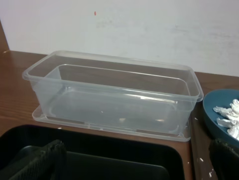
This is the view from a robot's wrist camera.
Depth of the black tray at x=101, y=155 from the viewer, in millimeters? approx. 268 millimeters
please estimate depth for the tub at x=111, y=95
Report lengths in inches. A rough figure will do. approx. 11 inches
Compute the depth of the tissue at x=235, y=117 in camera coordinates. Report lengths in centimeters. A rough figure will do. approx. 36 centimeters
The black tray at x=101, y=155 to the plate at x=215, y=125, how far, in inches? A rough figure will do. approx. 8 inches
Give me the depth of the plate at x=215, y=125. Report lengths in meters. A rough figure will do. approx. 0.29 meters
